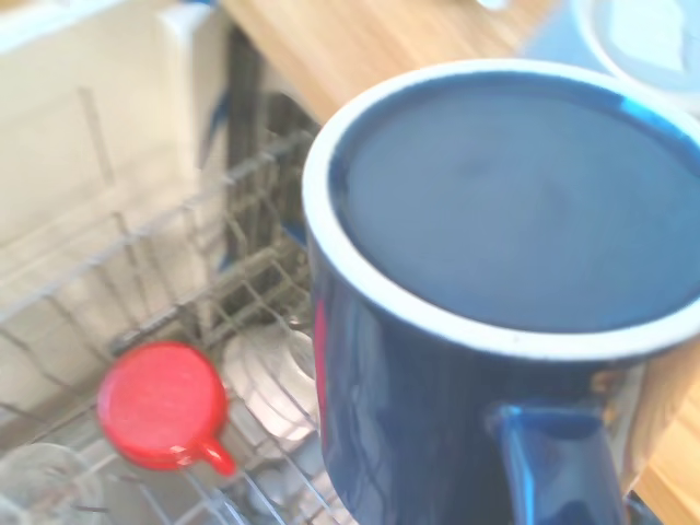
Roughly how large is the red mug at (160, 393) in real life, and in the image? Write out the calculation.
Actual size ≈ 9.0 cm
Edges: (154, 342), (170, 469)
Size in pixels = √((170 − 154)² + (469 − 342)²) = 128 px
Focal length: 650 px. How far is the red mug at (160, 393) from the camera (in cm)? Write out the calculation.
Distance = focal length × actual size ÷ size in pixels = 650 × 9.0 ÷ 128 = 45.7 cm
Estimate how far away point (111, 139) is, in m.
0.45
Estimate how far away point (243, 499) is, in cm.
51.0
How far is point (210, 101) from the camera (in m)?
0.45
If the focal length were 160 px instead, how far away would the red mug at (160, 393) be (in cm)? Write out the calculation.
Distance = focal length × actual size ÷ size in pixels = 160 × 9.0 ÷ 128 = 11.2 cm
